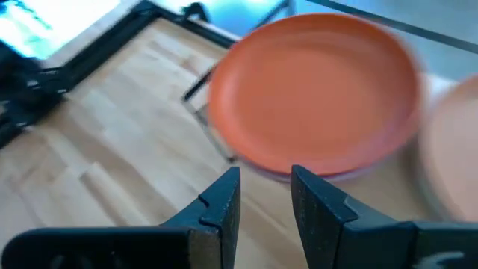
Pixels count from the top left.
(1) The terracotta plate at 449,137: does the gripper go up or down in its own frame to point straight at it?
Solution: down
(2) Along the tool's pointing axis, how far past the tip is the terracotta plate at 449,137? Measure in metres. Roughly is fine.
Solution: 0.11 m
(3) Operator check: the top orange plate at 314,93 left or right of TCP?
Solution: right
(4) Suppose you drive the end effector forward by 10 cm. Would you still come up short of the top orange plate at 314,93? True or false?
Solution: true
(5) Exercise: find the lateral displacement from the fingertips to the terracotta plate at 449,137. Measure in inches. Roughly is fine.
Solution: right 7 in
